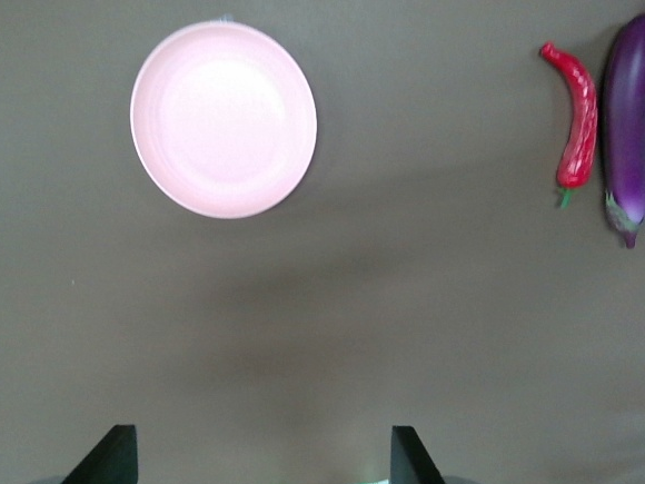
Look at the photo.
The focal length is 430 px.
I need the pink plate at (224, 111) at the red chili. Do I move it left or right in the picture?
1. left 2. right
2
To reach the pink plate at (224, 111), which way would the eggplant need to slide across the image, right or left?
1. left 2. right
1
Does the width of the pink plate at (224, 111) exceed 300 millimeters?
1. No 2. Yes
1
